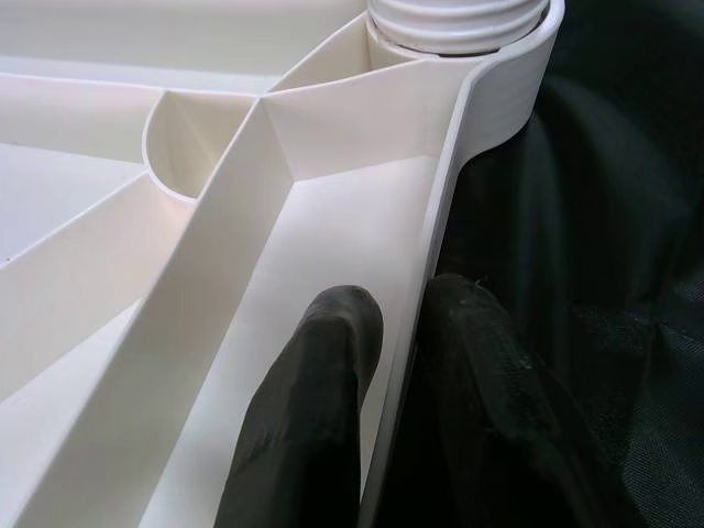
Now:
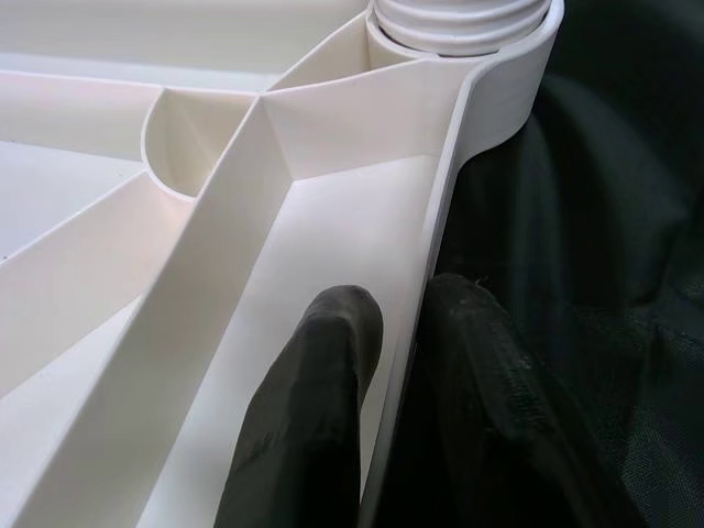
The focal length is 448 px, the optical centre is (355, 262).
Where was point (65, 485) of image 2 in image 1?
[70, 482]
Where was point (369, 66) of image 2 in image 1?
[369, 67]
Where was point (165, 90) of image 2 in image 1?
[166, 92]
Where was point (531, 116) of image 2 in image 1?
[533, 115]
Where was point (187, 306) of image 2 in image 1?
[190, 307]
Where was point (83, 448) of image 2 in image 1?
[87, 446]
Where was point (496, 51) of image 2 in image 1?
[496, 50]
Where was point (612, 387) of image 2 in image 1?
[612, 386]
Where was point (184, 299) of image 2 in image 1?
[187, 300]
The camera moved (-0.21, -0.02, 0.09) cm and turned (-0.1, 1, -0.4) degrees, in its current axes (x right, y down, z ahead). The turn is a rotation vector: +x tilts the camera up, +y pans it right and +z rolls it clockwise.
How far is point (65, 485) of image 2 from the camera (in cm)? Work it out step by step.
Same point in image 1: (70, 482)
Lens distortion: small
With the camera's turn undone = (70, 482) rotated by (0.1, -1, 0.4) degrees = (58, 481)
Disparity in x = 58 - 65 = -7 px, too small to triangulate
Estimated depth ≈ 9.0 cm
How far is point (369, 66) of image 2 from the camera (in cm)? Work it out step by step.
Same point in image 1: (369, 67)
Lens distortion: small
With the camera's turn undone = (369, 67) rotated by (0.1, -1, 0.4) degrees = (363, 66)
Disparity in x = 363 - 369 = -6 px, too small to triangulate
Estimated depth ≈ 14.8 cm
